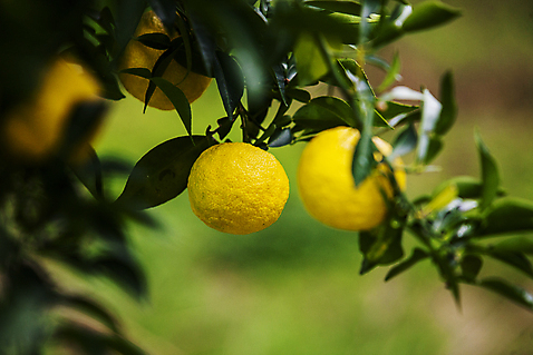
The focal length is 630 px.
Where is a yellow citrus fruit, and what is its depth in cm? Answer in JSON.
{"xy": [340, 184], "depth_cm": 42.7}
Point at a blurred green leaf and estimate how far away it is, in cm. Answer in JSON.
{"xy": [163, 171], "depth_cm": 36.1}
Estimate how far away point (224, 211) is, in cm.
36.6
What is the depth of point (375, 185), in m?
0.430
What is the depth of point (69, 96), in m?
0.369
